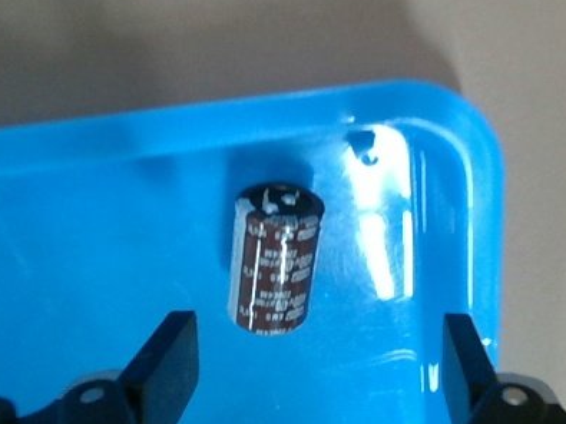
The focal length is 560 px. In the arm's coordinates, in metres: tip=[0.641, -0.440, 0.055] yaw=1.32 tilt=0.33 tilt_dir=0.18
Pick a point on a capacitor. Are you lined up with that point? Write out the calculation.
Capacitor: pixel (280, 214)
Going straight down, the gripper lands at: (309, 292)
Error right in the picture ≈ -0.008 m
Error up in the picture ≈ 0.030 m
Picture right, in the arm's axes = (cos(yaw), sin(yaw)) = (cos(1.32), sin(1.32)) = (0.248, 0.969)
Picture up, in the arm's axes = (-sin(yaw), cos(yaw)) = (-0.969, 0.248)
Move = error right × picture right + error up × picture up = -0.008 × (0.248, 0.969) + 0.030 × (-0.969, 0.248) = (-0.031, 0.000) m
Goal = tip + move = (0.641, -0.440) + (-0.031, 0.000) = (0.610, -0.440) m
Distance to move = √((-0.031)² + 0.000²) = 0.031 m
Lined up (within 0.02 m)? 0.031 ≥ 0.02, so no
